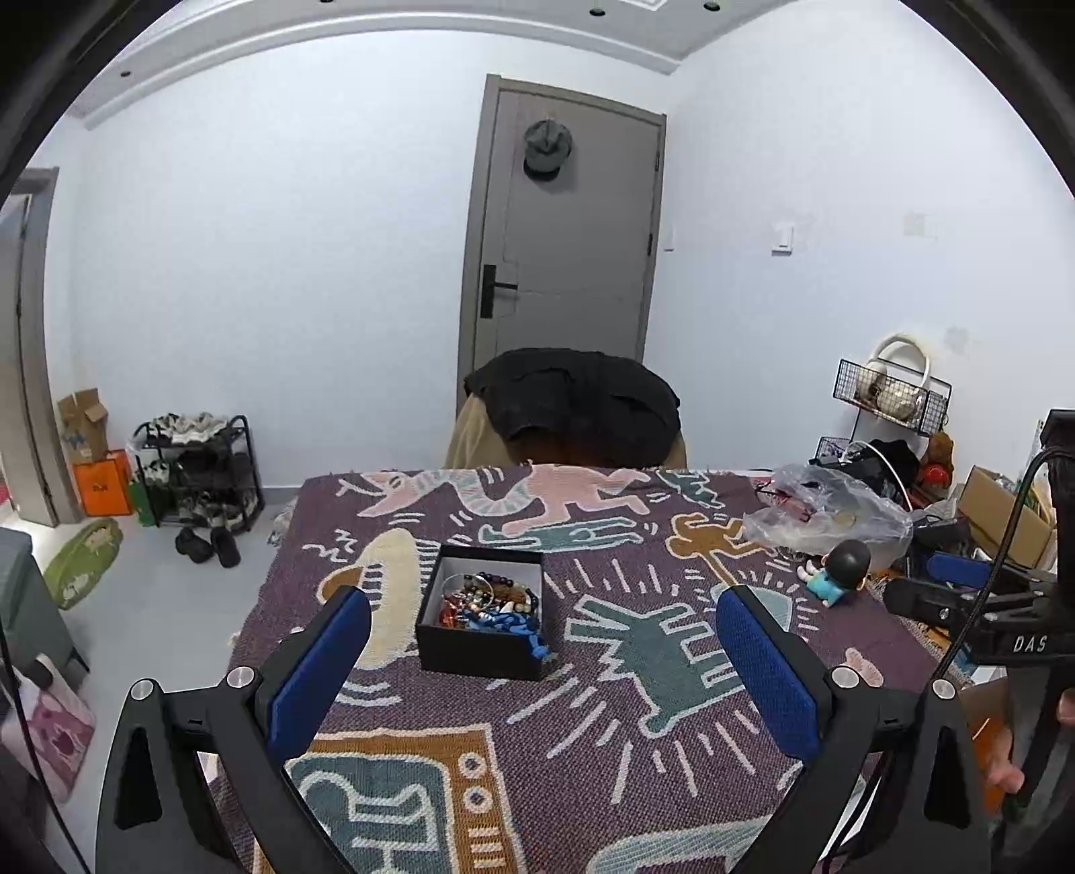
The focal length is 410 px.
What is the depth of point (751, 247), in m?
1.160
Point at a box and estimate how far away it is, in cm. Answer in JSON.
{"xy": [449, 651], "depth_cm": 31.2}
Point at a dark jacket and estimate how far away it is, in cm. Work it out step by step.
Pixel: (598, 402)
Endpoints: (468, 376), (680, 427)
Apparent size = √((680 − 468)² + (427 − 376)²) = 218 px
Actual size ≈ 49.7 cm
Distance from the camera = focal length × actual size / apparent size = 410 × 49.7 / 218 = 93.5 cm
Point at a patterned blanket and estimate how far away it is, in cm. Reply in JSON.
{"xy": [639, 757], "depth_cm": 26.1}
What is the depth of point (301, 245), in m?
1.364
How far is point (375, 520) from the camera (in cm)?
53.3
